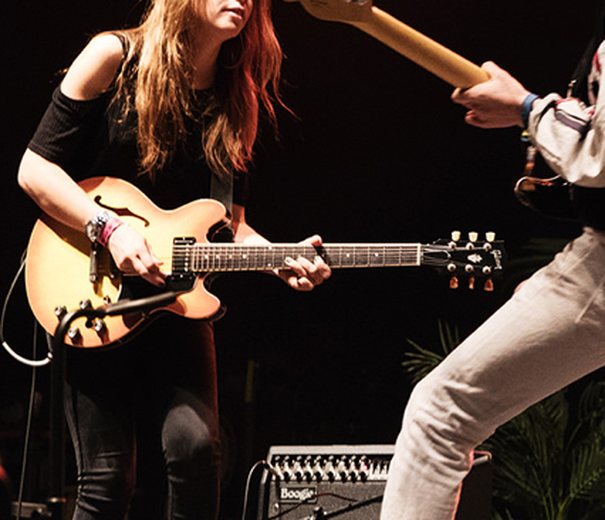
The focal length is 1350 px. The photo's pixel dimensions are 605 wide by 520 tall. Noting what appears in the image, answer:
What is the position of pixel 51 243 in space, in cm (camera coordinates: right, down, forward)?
(-68, -4, 373)

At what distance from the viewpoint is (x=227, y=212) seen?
148 inches

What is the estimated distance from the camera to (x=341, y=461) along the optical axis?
393cm

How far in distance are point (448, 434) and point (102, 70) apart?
1.56 metres

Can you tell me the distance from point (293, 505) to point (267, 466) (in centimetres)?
17

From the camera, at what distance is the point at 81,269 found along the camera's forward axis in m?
3.68

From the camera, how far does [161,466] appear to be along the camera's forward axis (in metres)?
5.47

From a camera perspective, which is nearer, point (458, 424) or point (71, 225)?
point (458, 424)

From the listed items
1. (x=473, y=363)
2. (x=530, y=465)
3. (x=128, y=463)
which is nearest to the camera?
(x=473, y=363)

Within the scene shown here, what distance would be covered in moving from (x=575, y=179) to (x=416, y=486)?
666 mm

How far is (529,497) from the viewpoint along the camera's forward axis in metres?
5.73

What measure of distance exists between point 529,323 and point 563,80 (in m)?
4.10

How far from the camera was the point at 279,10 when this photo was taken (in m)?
6.12

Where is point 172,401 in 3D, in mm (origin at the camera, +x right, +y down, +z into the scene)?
(-334, 365, 3498)

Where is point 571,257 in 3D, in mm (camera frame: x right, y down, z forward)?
(523, -4, 2601)

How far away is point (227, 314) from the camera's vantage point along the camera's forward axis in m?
5.94

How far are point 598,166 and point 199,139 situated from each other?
150cm

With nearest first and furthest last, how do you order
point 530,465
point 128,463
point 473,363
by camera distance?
point 473,363 → point 128,463 → point 530,465

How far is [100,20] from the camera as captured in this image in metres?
5.63

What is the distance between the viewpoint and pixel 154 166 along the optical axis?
3680mm

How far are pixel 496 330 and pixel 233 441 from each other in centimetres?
322

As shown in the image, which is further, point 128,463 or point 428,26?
point 428,26

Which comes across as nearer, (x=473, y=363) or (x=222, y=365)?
(x=473, y=363)
